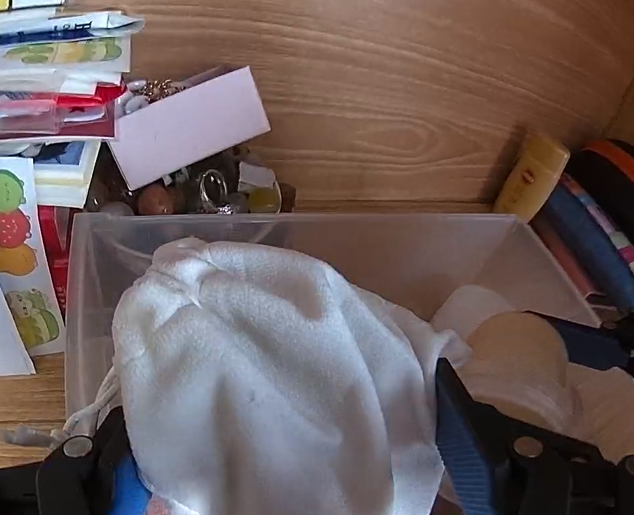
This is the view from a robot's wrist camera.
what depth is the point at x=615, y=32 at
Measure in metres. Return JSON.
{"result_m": 0.284}
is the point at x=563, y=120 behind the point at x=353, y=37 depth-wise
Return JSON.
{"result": true}
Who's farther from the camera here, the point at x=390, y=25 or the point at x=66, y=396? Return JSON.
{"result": "point at x=390, y=25"}
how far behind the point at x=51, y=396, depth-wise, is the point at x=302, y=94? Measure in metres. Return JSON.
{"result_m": 0.098}
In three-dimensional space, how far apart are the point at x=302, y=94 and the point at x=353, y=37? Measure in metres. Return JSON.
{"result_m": 0.052}
